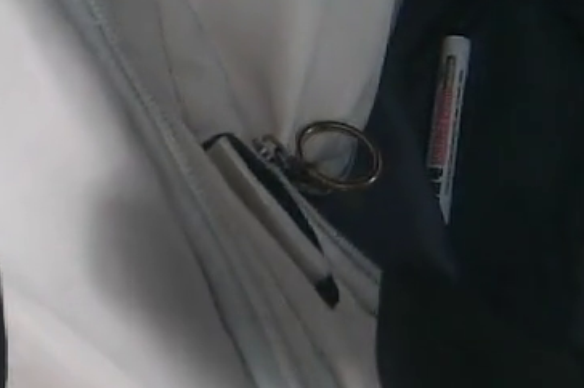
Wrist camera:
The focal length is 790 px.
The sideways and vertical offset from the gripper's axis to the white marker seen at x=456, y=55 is 0.139 m right and 0.049 m down.
